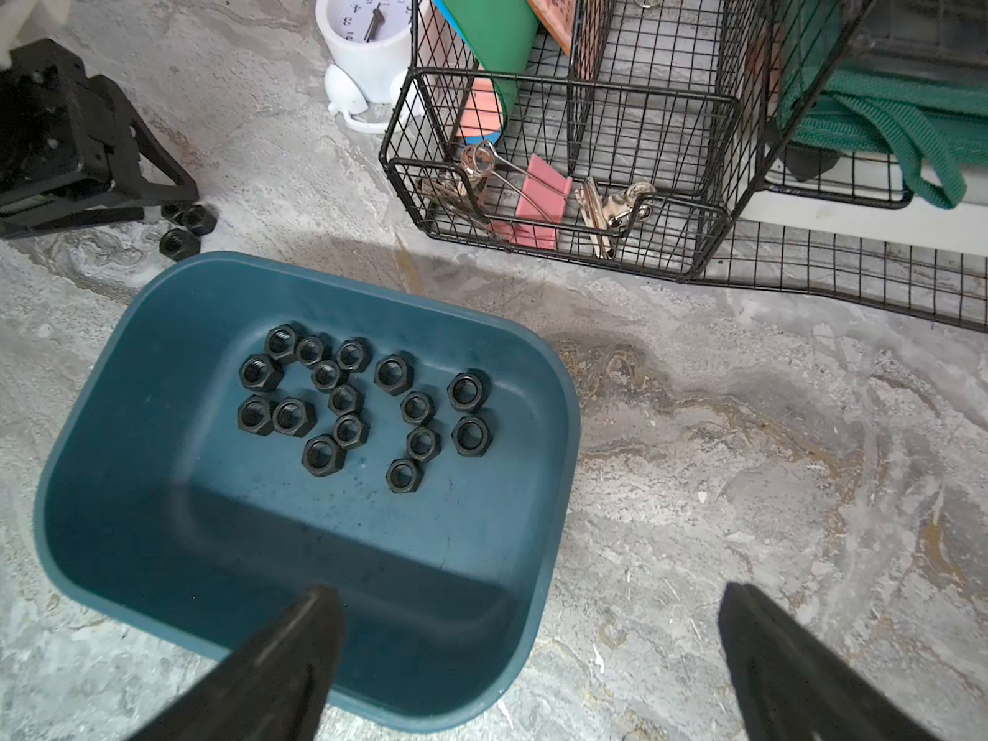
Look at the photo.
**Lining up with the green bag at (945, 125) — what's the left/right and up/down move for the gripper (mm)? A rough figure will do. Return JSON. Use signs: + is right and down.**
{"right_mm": 166, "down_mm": -94}

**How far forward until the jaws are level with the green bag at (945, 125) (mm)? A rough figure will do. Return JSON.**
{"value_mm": 132}

